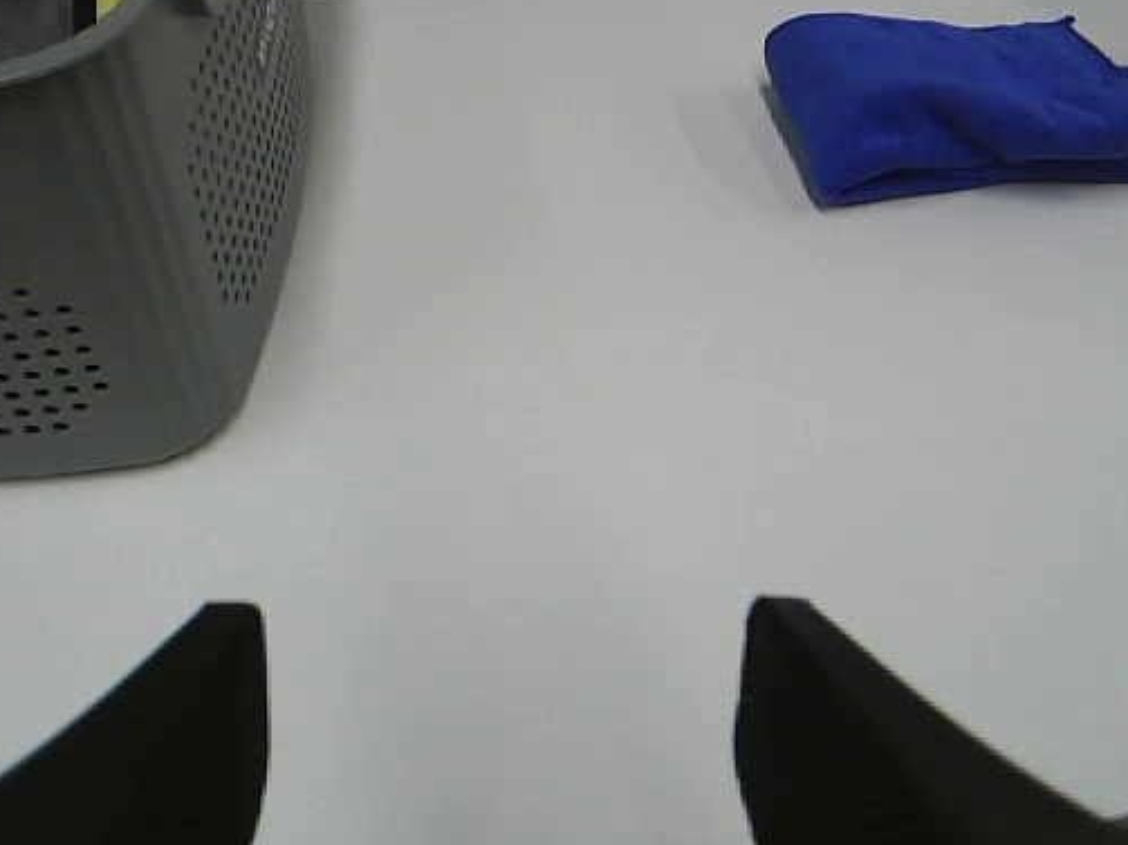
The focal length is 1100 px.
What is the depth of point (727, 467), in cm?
44.8
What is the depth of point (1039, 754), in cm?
36.9
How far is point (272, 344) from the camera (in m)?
0.50
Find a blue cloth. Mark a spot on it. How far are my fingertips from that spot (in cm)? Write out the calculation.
Where the fingertips would meet: pixel (499, 678), depth ≈ 12.1 cm
Blue cloth: pixel (904, 106), depth ≈ 52.6 cm
Ahead = object depth − fingertip depth = 52.6 − 12.1 = 40.5 cm
Right of the fingertips ≈ 19.1 cm
Down from the fingertips ≈ -16.5 cm
Total distance = √(ahead² + right² + down²) = √(40.5² + 19.1² + (-16.5)²) = 47.7 cm
